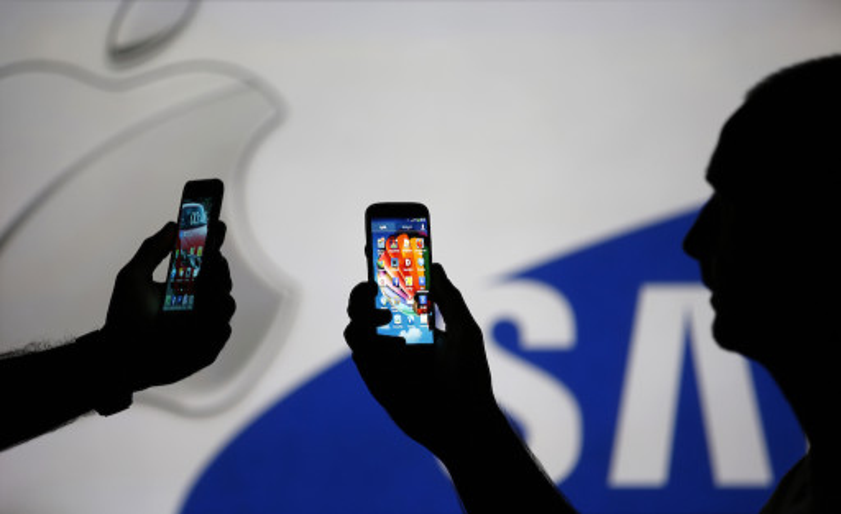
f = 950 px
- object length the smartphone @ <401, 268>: 12.4 cm
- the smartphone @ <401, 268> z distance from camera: 83.3 cm
